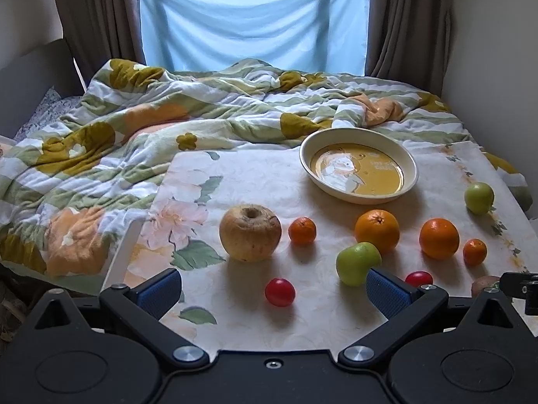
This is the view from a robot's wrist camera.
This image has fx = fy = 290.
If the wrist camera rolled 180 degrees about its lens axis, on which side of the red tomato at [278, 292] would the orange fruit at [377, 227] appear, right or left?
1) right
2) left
2) left
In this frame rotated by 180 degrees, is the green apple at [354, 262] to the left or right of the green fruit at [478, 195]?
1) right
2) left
1) right
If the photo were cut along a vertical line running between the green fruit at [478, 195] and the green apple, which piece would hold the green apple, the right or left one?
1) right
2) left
2) left
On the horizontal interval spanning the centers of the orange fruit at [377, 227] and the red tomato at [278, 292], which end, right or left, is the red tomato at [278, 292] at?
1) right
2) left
2) left
